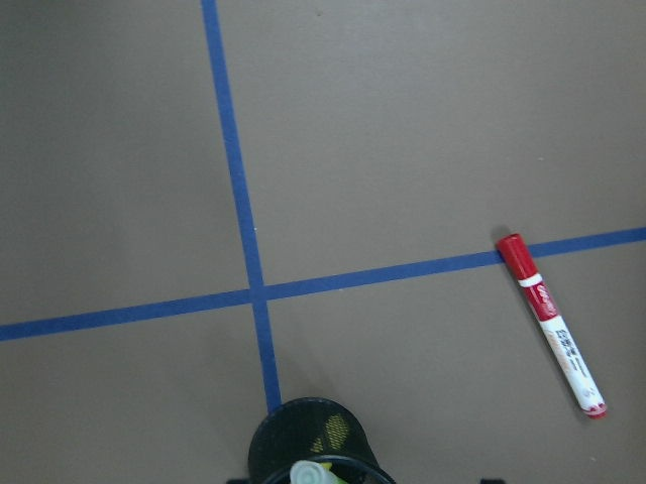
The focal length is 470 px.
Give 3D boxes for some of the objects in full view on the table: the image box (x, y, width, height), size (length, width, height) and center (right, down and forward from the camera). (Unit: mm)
1. red and white marker: [497, 234, 110, 184], [143, 16, 15], [161, 60, 331] mm

